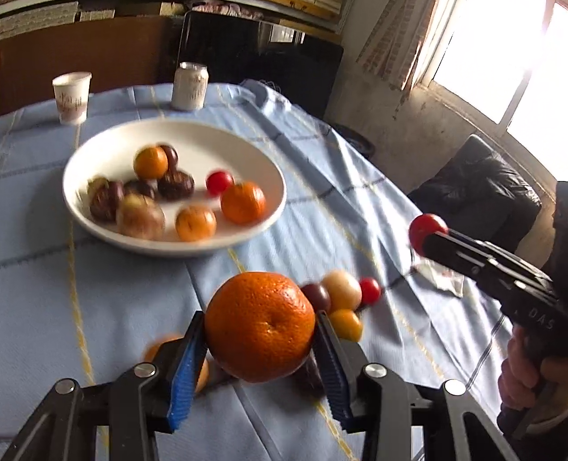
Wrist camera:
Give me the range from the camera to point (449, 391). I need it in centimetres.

6.2cm.

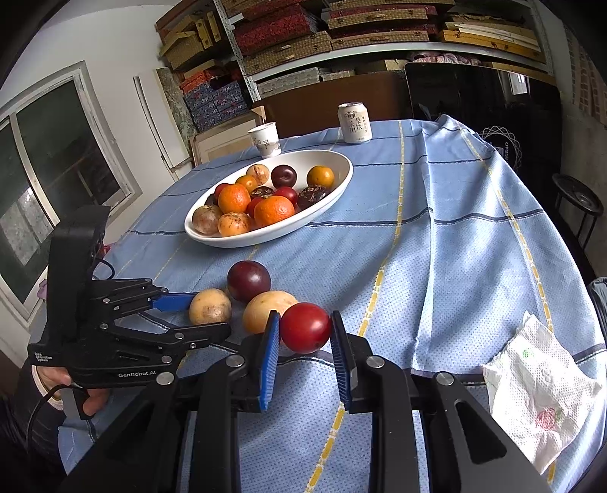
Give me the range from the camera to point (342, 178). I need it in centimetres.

29.2cm.

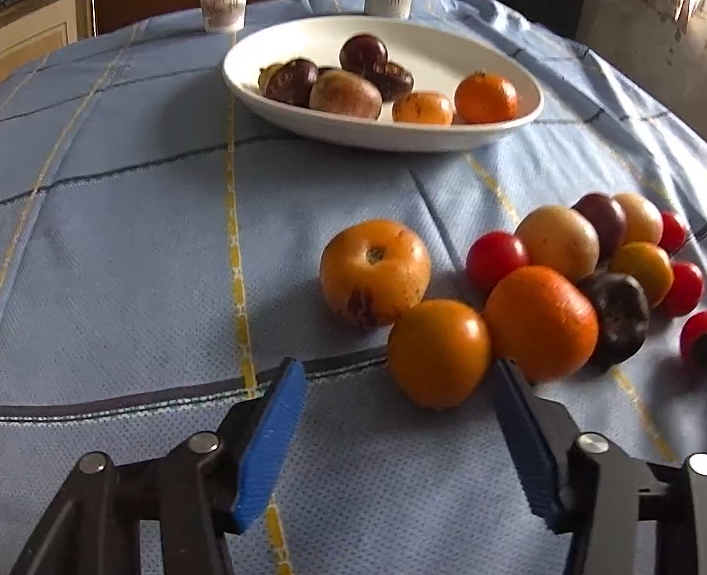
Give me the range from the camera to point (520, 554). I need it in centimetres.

10.6cm.

